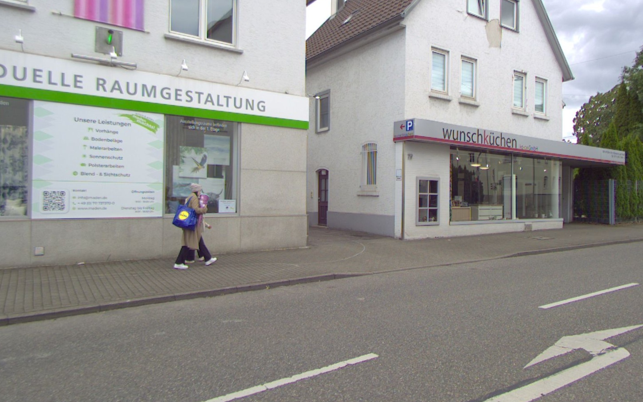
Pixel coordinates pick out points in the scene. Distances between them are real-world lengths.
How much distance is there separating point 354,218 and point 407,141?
339 centimetres

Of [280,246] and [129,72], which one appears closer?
[129,72]

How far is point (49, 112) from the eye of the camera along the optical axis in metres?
8.45

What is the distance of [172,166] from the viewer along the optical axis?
10202 mm

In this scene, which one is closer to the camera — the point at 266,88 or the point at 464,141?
the point at 266,88

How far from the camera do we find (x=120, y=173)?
9178 mm

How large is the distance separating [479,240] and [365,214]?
3.85m

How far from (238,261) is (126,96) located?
4051 mm

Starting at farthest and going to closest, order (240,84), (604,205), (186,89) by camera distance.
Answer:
1. (604,205)
2. (240,84)
3. (186,89)

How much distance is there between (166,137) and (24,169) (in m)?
3.24

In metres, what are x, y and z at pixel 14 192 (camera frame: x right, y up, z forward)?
(-6.24, 0.17, 9.06)

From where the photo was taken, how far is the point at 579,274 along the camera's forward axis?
8078mm

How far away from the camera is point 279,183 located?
36.7 feet

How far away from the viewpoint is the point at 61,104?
8.55m

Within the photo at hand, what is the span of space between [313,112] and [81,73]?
10193 millimetres

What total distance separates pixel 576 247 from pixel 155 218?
11435 millimetres

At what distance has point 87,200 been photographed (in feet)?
29.1

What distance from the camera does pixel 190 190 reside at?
28.5 ft

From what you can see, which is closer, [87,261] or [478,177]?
[87,261]

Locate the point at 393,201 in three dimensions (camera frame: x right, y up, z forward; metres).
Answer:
(2.28, -0.02, 13.71)

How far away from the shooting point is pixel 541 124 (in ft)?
58.3

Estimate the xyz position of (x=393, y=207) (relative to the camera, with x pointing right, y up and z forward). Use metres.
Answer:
(2.28, -0.19, 13.74)

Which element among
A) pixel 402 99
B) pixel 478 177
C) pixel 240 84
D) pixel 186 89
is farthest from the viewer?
pixel 478 177
